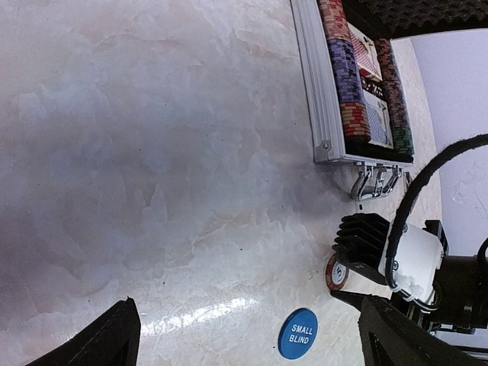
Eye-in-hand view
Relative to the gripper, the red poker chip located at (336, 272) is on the right.
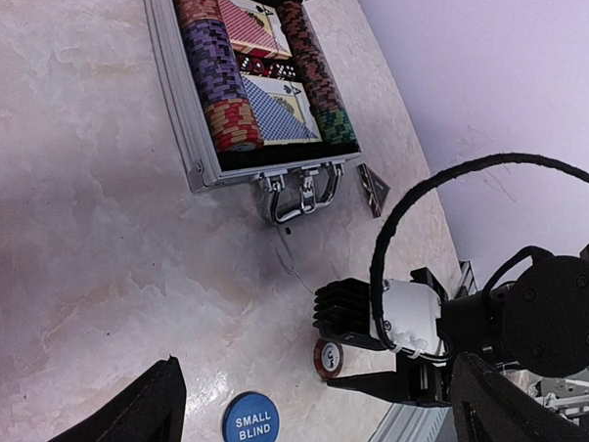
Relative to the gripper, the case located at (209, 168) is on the left.
